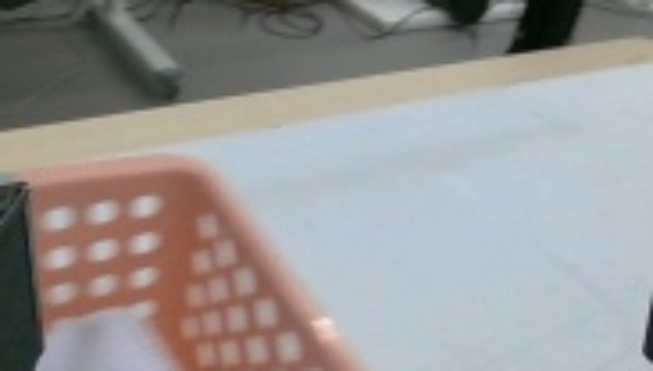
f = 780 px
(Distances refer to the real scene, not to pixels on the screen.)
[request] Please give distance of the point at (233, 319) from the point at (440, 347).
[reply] about 123 mm
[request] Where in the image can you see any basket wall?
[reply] (262, 351)
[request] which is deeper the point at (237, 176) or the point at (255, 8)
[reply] the point at (255, 8)
